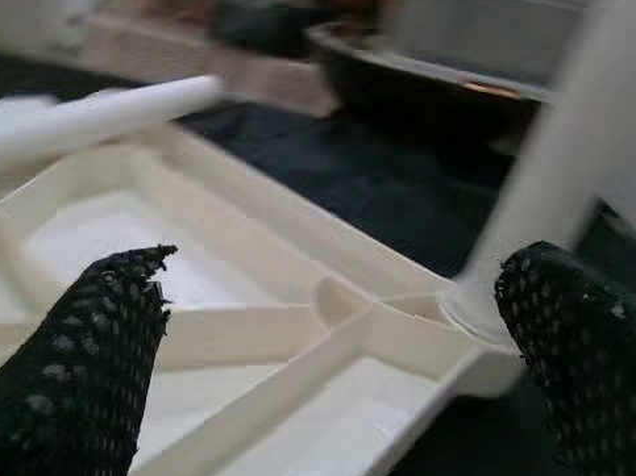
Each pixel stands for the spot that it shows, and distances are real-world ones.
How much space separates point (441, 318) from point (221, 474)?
13.7 cm

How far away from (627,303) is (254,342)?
0.197m

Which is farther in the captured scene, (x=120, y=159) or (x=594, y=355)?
(x=120, y=159)

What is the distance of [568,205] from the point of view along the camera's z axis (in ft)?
0.757

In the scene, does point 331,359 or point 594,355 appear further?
point 331,359

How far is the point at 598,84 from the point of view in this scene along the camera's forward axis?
0.678ft

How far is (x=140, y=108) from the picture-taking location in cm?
36.0

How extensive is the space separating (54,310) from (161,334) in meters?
0.025

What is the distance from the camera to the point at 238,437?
20.2 centimetres

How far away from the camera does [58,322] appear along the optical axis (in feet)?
0.224

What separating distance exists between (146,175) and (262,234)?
0.348 ft

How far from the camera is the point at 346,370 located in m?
0.255

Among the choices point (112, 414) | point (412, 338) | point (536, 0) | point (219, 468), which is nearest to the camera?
point (112, 414)

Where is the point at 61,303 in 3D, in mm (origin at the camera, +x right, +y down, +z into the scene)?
(-36, 9, 74)

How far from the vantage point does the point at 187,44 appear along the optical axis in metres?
0.965

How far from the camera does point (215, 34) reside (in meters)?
0.960

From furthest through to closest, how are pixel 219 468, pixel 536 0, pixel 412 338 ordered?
pixel 536 0, pixel 412 338, pixel 219 468

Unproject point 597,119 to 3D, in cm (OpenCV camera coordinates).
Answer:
(10.7, -4.6, 21.1)

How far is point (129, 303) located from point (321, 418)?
161mm

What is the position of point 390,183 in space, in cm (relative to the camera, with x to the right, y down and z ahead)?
(6.9, -5.2, 51.8)

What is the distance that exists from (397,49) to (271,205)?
0.371 meters

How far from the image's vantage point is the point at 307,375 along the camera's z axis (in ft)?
0.769

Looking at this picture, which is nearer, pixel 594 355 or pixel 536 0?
pixel 594 355
